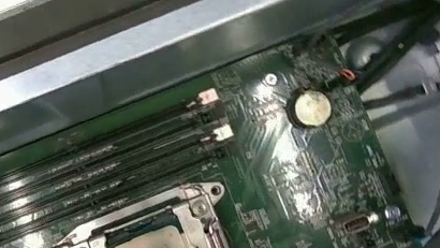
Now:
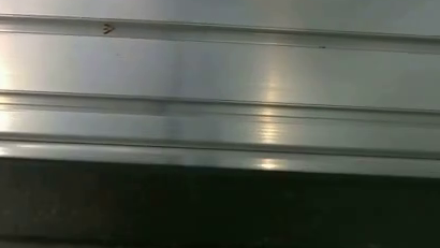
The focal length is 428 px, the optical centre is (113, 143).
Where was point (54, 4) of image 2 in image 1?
out of view
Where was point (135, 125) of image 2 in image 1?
hidden
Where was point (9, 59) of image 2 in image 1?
out of view
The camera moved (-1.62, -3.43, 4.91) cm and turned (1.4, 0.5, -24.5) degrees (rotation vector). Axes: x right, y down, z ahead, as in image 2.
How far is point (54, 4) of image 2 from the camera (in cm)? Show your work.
In image 1: out of view, so can't triangulate
Depth by eye ≈ 22.3 cm
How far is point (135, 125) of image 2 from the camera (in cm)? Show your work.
In image 1: hidden, so can't triangulate
Depth by eye ≈ 22.4 cm
